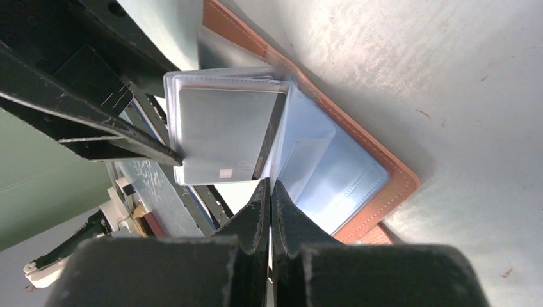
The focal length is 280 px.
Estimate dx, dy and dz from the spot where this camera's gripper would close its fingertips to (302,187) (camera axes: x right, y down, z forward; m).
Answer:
(0.019, 0.004, 0.017)

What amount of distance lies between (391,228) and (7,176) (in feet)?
5.841

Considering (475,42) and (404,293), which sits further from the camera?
(475,42)

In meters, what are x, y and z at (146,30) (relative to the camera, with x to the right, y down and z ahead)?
(-0.123, -0.118, 0.263)

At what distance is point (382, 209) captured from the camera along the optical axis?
0.134 meters

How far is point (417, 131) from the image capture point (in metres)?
0.109

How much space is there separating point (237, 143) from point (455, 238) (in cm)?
12.0

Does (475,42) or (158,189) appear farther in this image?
(158,189)

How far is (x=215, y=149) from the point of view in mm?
168

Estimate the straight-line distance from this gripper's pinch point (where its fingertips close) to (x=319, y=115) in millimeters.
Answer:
45

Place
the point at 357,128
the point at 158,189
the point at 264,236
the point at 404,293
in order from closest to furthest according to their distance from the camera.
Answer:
the point at 404,293 → the point at 264,236 → the point at 357,128 → the point at 158,189

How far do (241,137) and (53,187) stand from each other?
1851mm

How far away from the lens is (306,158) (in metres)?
0.152

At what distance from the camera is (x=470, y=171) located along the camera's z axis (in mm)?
100

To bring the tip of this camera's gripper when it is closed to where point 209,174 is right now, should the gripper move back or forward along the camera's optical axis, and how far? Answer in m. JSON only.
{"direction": "forward", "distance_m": 0.032}

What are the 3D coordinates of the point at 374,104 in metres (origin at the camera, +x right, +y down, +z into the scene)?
(0.043, -0.021, 0.118)

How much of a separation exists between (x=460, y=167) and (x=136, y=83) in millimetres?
206

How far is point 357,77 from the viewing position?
4.66 inches

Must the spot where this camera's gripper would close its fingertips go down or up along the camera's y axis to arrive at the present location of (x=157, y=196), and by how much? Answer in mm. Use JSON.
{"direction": "down", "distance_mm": 68}

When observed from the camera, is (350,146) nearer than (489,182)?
No

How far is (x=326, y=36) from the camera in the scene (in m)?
0.121

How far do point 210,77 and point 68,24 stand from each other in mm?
102

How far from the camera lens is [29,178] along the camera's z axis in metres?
1.398

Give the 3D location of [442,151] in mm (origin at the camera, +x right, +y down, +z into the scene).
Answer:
(65, -1, 105)

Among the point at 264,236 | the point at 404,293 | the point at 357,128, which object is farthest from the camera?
the point at 357,128

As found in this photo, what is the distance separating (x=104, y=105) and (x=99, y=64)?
1.10 inches

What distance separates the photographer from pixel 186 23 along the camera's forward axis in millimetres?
204
